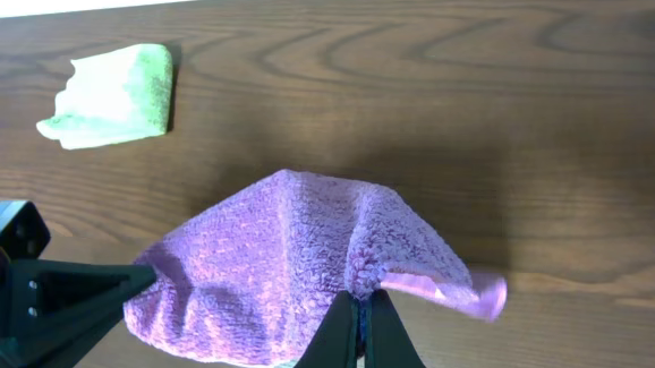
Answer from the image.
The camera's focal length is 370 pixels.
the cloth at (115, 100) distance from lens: 17.9 inches
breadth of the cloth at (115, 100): 6.2 inches
